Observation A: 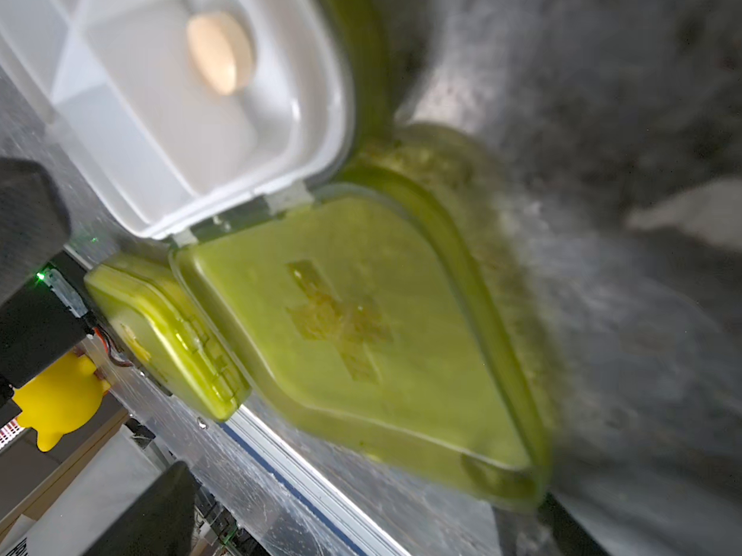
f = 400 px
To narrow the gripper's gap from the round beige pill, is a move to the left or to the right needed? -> Left.
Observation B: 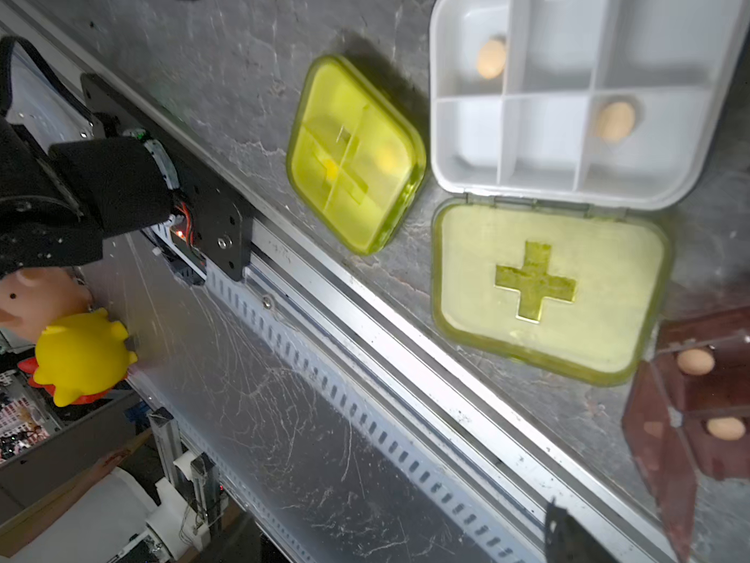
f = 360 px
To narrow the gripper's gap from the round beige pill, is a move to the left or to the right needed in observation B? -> Right.
